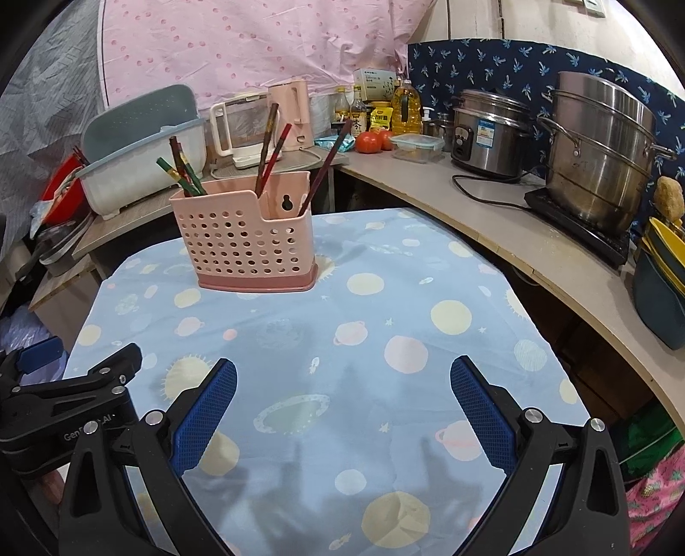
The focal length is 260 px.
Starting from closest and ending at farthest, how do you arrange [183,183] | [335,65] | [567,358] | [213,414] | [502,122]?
1. [213,414]
2. [183,183]
3. [567,358]
4. [502,122]
5. [335,65]

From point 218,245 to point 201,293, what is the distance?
3.52 inches

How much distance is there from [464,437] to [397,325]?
0.150 metres

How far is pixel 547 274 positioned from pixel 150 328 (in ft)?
1.942

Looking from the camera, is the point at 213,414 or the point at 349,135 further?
the point at 349,135

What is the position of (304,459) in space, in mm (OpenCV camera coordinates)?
(-34, 146, 189)

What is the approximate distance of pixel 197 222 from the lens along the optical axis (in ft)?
0.975

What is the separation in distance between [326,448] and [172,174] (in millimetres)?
331

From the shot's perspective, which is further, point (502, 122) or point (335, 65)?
point (335, 65)

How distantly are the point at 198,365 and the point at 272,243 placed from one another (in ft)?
0.565

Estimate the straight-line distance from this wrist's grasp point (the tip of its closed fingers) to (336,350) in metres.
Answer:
0.156

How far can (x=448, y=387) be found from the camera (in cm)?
23.8

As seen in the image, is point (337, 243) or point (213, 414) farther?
point (337, 243)

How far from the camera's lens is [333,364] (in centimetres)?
26.7

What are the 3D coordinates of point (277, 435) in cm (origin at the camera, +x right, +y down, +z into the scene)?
(-6.0, 13.3, 20.7)

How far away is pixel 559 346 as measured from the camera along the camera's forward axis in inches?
16.34

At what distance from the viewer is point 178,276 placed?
0.391 meters

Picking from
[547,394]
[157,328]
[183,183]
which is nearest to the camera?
[547,394]

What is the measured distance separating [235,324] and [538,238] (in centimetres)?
53.2

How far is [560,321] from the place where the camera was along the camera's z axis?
37.9cm

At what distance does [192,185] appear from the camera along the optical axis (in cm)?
26.7

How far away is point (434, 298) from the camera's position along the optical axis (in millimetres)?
334

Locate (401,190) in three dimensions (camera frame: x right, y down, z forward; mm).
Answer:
(125, -213, 549)

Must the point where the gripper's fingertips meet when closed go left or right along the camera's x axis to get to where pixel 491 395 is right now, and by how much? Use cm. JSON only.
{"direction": "right", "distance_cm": 5.1}

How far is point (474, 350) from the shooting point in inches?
10.58

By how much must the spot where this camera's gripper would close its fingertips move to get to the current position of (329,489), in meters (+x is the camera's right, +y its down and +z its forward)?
(-0.013, 0.126, 0.040)

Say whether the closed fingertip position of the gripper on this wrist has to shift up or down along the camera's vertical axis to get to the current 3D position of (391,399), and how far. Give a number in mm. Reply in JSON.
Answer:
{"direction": "down", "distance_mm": 69}
